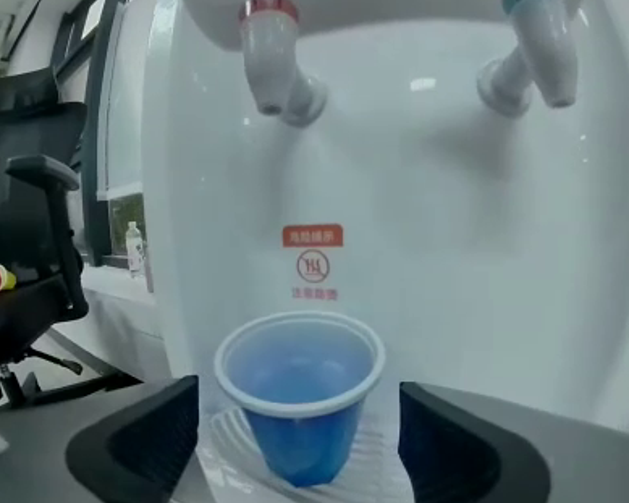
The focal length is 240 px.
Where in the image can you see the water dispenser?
(426, 199)

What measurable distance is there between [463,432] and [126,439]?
0.267 feet

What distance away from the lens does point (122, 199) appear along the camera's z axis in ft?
3.332

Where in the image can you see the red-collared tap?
(269, 41)

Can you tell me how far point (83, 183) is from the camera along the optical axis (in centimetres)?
94.4

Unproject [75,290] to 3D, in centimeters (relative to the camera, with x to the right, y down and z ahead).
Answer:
(-53.7, 7.8, 40.3)

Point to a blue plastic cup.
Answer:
(301, 403)

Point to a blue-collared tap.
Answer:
(539, 23)

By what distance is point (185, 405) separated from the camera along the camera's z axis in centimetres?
6.4

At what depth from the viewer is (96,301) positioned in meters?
0.629

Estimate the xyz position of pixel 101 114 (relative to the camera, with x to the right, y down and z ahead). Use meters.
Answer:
(-1.111, -0.762, 0.949)

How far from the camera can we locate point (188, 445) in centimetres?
6.0

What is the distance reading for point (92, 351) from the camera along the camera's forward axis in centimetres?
69.8

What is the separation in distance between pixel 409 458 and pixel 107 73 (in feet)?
5.802

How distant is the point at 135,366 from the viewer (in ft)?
2.002

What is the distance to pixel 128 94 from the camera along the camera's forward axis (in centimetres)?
91.0

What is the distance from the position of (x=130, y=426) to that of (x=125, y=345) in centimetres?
83.4
